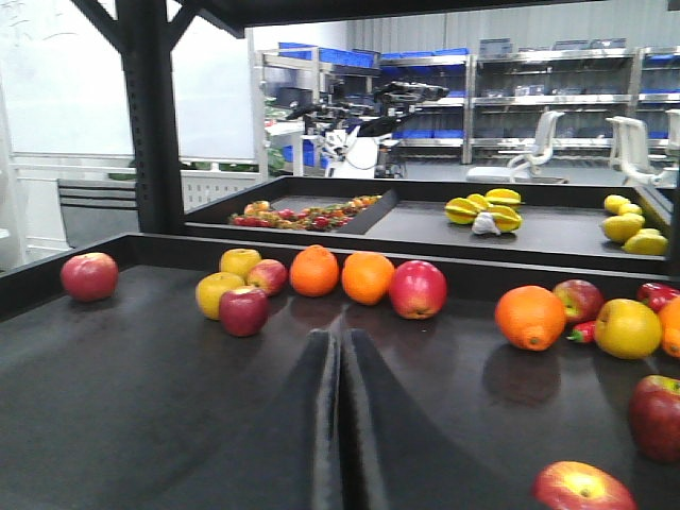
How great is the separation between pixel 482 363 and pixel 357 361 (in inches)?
26.85

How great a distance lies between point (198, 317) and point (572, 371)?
0.59m

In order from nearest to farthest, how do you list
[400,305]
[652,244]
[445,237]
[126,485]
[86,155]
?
[126,485] < [400,305] < [652,244] < [445,237] < [86,155]

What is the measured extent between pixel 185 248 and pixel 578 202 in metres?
1.19

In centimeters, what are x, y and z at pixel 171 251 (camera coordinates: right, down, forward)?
(-36.3, 2.4, 116.0)

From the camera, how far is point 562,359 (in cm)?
74.2

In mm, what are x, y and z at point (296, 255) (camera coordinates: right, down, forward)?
(-80, 31, 1054)

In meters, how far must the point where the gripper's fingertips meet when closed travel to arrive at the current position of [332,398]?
0.03

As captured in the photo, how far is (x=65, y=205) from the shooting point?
2.22 meters

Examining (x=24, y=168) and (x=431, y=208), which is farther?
(x=24, y=168)

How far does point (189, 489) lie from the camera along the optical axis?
61 mm

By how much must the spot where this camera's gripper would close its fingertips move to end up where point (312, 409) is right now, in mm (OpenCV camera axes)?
(-4, -4, -38)

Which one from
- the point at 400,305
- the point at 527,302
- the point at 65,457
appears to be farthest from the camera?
the point at 400,305

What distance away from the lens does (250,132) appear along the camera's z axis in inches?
71.84

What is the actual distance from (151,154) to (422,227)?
2.383 feet

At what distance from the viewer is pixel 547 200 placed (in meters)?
1.66

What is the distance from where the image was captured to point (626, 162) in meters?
2.84

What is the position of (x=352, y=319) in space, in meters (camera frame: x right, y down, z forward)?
(0.026, 0.135, 0.892)

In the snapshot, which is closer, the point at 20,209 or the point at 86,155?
the point at 86,155

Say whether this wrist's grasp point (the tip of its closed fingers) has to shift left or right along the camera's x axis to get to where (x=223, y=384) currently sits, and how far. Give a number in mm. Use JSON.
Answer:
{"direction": "left", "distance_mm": 148}

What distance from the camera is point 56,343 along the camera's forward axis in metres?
0.82

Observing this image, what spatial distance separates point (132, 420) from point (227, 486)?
24.74 inches

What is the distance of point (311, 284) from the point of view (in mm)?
957

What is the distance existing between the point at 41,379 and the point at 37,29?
1.86 metres

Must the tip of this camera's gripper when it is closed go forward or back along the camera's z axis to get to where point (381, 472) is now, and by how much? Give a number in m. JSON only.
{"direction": "back", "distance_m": 0.055}

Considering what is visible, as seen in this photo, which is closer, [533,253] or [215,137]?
[533,253]

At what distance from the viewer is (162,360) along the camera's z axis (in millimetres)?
758
